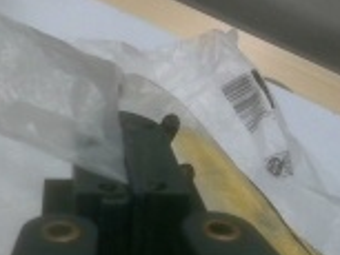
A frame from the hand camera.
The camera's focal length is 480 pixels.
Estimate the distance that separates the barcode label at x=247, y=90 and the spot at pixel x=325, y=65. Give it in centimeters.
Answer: 166 centimeters
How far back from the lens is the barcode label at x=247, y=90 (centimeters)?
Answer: 33 centimeters
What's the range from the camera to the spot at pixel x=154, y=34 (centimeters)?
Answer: 44 centimeters
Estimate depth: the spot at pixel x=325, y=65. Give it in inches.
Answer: 75 inches
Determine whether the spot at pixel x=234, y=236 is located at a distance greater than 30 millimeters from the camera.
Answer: Yep
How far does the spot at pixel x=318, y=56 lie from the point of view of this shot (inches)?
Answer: 76 inches
